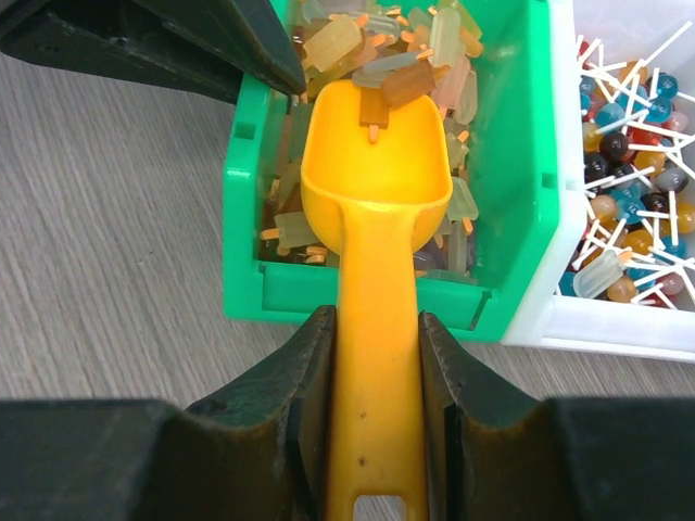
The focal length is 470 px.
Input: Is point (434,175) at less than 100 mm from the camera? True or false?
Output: False.
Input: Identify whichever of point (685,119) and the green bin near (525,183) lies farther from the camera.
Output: In this photo, of point (685,119) and the green bin near (525,183), the more distant one is point (685,119).
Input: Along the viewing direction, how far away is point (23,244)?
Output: Point (23,244) appears at a camera distance of 217 mm.
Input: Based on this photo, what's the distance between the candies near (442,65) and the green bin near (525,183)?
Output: The distance separating the candies near (442,65) and the green bin near (525,183) is roughly 78 mm.
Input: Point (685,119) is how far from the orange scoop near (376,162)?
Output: The straight-line distance between the orange scoop near (376,162) and point (685,119) is 171 mm.
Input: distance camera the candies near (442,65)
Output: The depth of the candies near (442,65) is 217 mm.
